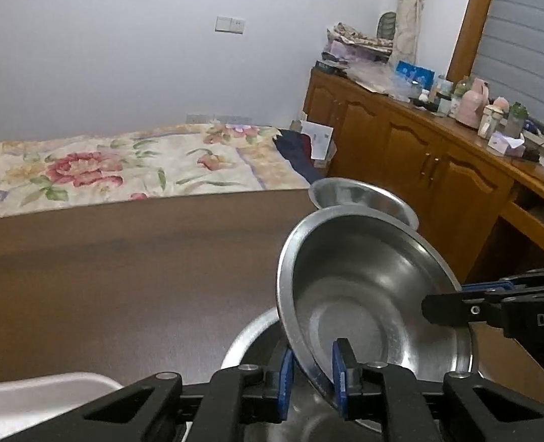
The dark wooden table at (x=86, y=276) has a depth from the camera of 305 mm.
From the lens, the large steel bowl at (x=373, y=296) is about 213 mm away.
The real-world distance between the dark wooden table at (x=86, y=276) and the surface at (x=444, y=112) is approximately 1786 mm.
The camera's distance to the surface at (x=421, y=223) comes out to 1528 mm.
